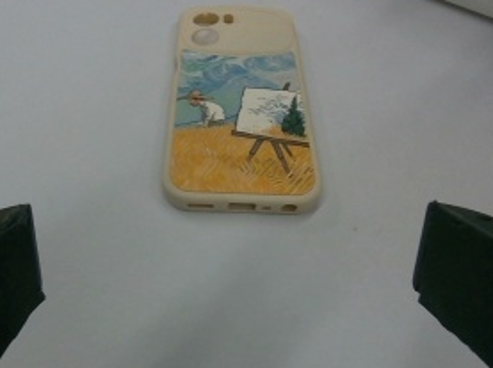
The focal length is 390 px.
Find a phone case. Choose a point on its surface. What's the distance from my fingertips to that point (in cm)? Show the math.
Where the fingertips would meet: at (228, 214), depth ≈ 11.4 cm
Phone case: at (241, 168), depth ≈ 19.7 cm
Ahead = object depth - fingertip depth = 19.7 - 11.4 = 8.3 cm
Right of the fingertips ≈ 1.3 cm
Down from the fingertips ≈ -1.8 cm
Total distance = √(ahead² + right² + down²) = √(8.3² + 1.3² + (-1.8)²) = 8.6 cm
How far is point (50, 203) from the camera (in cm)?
19.8
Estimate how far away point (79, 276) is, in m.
0.175
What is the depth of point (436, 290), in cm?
7.3
